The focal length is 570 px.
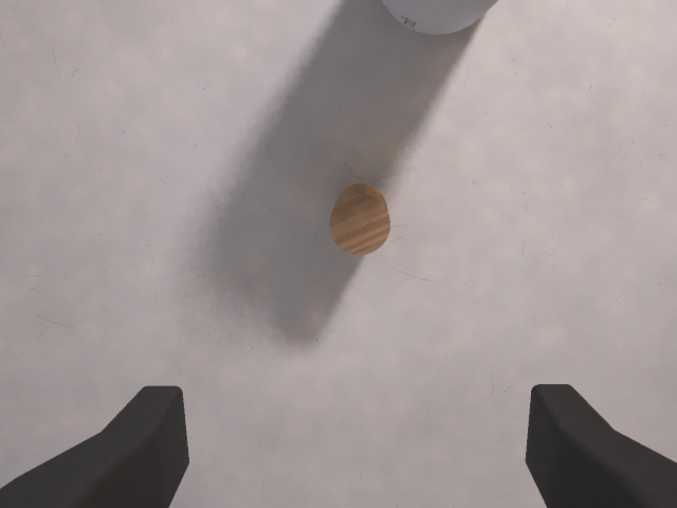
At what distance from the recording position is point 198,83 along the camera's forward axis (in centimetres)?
31.2

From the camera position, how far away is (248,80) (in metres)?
0.31

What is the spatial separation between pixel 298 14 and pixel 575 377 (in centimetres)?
26.2

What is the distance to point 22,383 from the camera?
358mm

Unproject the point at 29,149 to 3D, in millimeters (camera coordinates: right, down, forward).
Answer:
(-174, -59, 325)

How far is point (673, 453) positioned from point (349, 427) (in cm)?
20.0

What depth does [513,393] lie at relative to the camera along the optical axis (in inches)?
13.52

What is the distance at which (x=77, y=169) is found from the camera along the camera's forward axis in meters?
0.33

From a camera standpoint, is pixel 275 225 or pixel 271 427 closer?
pixel 275 225

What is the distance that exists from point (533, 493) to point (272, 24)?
321 millimetres

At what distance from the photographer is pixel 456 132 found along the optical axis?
311mm

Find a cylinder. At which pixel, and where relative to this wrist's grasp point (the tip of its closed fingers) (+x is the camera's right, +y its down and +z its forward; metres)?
(360, 219), offset (0.007, -0.053, 0.155)

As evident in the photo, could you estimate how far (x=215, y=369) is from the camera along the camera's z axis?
35.0 cm

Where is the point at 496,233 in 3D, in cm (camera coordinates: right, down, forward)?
(9.0, -1.2, 32.2)

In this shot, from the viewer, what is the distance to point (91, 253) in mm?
337

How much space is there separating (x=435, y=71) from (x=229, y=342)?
19.6 centimetres

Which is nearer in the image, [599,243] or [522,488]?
[599,243]
